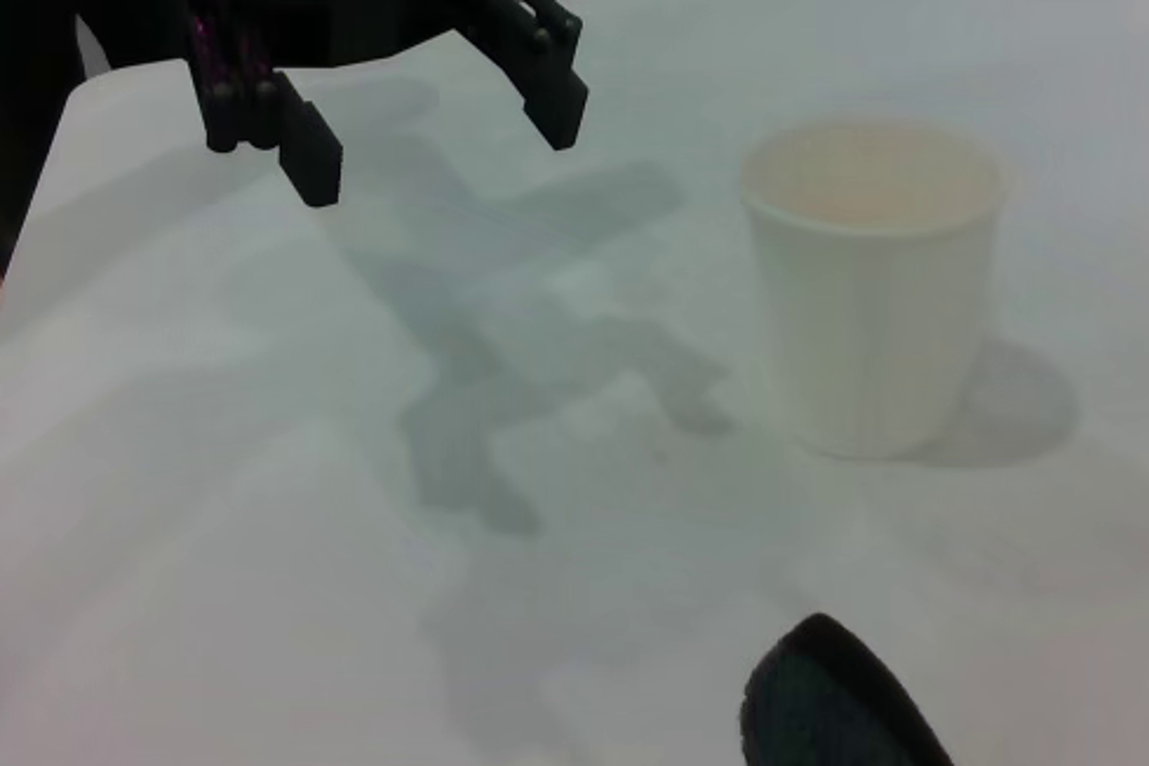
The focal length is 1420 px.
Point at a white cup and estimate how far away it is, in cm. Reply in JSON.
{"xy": [849, 271], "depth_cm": 38.3}
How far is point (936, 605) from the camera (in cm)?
38.0
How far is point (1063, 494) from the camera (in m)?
0.41
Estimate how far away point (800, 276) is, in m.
0.39
